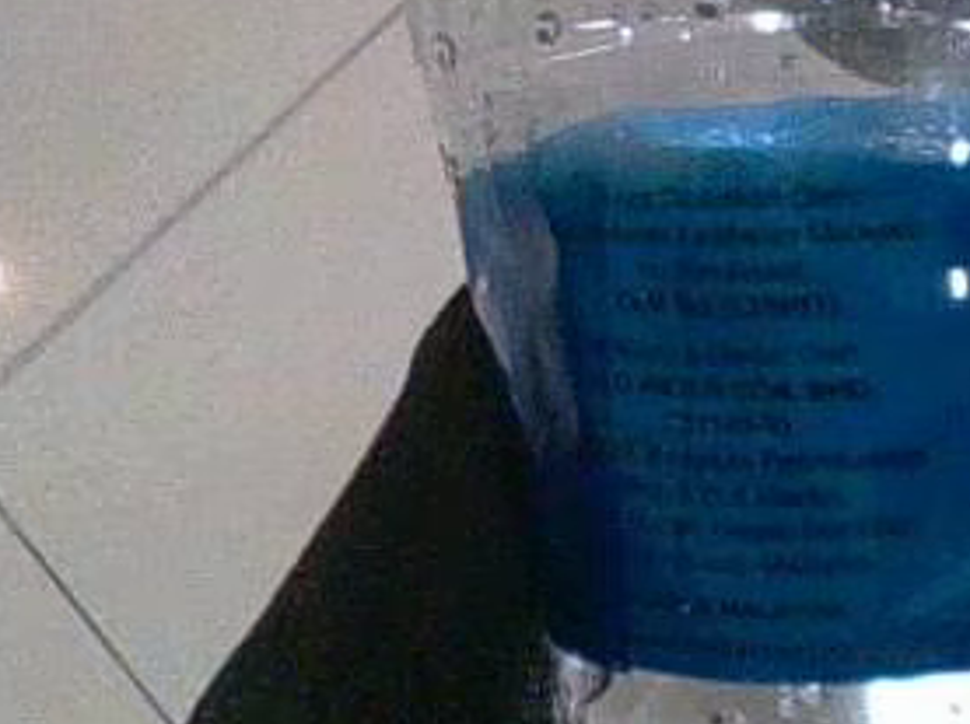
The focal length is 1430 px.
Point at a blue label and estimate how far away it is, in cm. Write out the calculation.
Pixel: (842, 351)
Edge pixels: (823, 104), (842, 677)
Size in the image = sqrt((842 - 823)^2 + (677 - 104)^2) = 573 px
Real size: about 2.8 cm
Depth = focal length * real size / size in the image = 1430 * 2.8 / 573 = 7.0 cm
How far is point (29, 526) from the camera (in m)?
0.657
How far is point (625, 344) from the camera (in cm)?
7.0
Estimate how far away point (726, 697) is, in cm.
7.3
